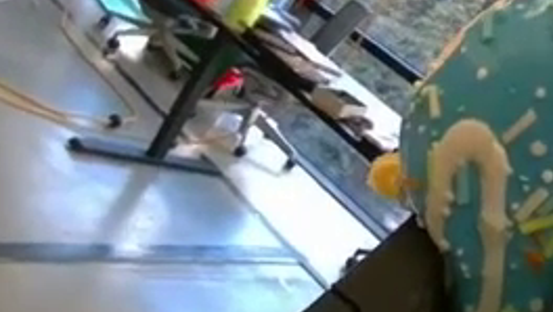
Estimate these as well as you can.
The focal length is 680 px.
### I need to know: is pixel <11, 187> nearer the camera than pixel <80, 162> is? Return a boolean.
True

### Tell me the distance from the viewpoint to pixel <181, 34>. Roughly is fine. Answer in a sentence.
I'd say 4.8 m.

### Pixel <30, 248> is less than 1.5 m from camera, true? Return a boolean.
False

